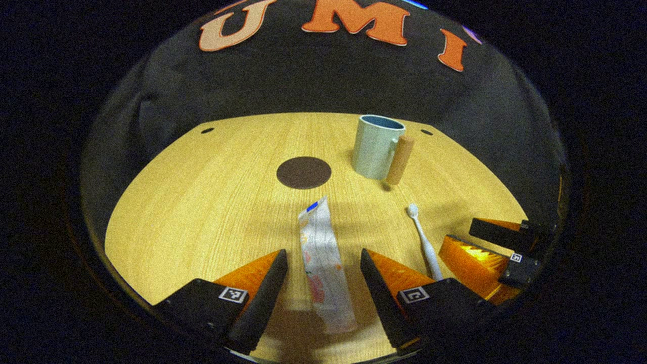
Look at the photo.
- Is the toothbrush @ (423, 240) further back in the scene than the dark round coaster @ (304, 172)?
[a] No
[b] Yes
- a
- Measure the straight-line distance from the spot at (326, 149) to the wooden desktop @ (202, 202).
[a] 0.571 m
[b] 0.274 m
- b
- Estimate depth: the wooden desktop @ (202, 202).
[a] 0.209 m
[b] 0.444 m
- a
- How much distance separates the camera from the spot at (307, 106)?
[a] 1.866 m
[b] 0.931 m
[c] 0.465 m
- c
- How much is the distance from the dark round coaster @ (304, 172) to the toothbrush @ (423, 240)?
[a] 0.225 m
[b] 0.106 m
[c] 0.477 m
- a
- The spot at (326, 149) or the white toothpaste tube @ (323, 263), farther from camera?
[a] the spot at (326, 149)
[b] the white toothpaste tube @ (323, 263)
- a
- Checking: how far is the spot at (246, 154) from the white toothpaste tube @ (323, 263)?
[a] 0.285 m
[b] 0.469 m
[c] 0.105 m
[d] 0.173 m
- a
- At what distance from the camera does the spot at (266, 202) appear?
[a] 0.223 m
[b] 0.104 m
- a
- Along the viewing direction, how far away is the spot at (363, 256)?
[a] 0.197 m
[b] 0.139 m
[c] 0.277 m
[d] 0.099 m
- b
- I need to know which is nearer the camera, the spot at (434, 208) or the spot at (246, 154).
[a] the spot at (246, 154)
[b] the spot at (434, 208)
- b
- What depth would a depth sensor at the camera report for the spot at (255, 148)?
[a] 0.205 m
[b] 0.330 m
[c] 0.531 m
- b
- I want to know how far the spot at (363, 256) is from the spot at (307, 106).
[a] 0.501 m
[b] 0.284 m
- a
